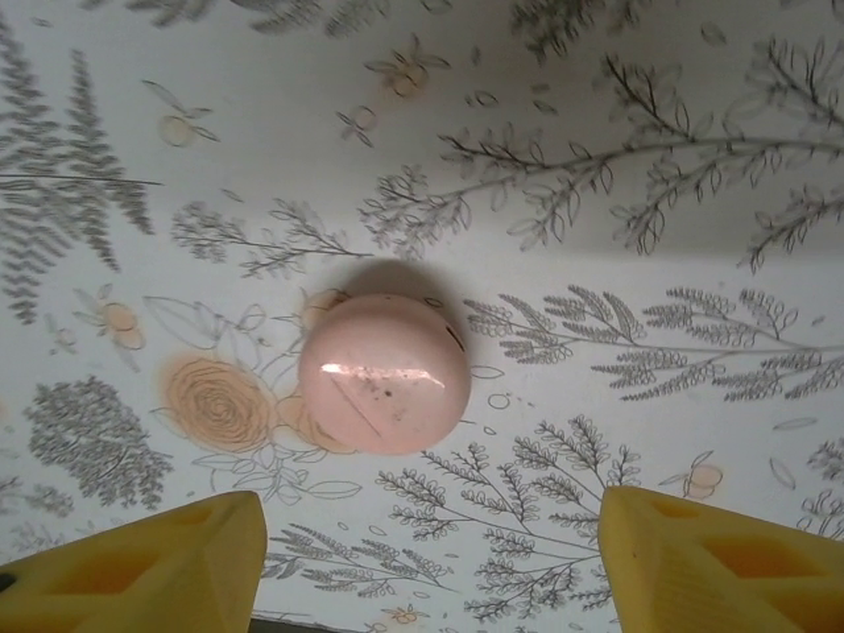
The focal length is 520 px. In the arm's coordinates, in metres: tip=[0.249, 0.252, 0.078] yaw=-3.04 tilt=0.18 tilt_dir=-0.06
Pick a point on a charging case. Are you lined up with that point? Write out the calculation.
Charging case: pixel (383, 373)
Spot straight below the gripper: (462, 376)
Gap right in the image ≈ -0.021 m
Gap up in the image ≈ 0.002 m
Image right, in the arm's axes = (cos(yaw), sin(yaw)) = (cos(-3.04), sin(-3.04)) = (-0.995, -0.101)
Image up, in the arm's axes = (-sin(yaw), cos(yaw)) = (0.101, -0.995)
Move = gap right × image right + gap up × image up = -0.021 × (-0.995, -0.101) + 0.002 × (0.101, -0.995) = (0.021, 0.000) m
New position = tip + move = (0.249, 0.252) + (0.021, 0.000) = (0.270, 0.252) m
Distance to move = √(0.021² + 0.000²) = 0.021 m
Lined up (within 0.02 m)? 0.021 ≥ 0.02, so no
